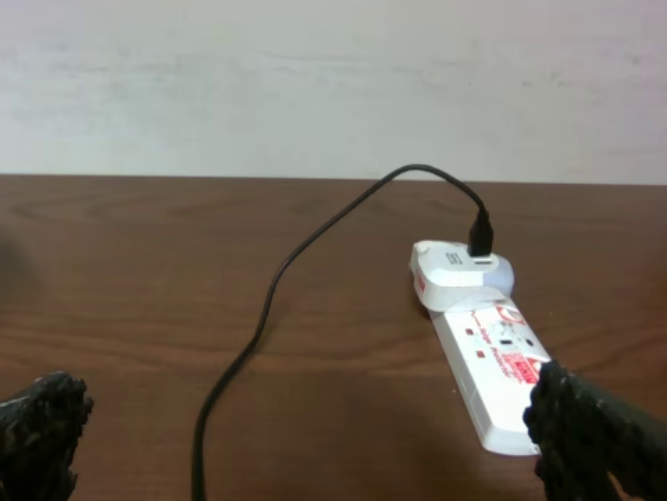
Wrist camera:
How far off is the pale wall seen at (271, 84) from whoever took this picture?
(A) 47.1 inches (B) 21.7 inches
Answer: B
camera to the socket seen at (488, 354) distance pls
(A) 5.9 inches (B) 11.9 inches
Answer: B
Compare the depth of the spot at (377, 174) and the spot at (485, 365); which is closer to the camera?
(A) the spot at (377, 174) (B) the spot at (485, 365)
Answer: B
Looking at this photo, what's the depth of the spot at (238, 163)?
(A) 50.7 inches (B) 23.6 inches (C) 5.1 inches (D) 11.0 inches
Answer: B
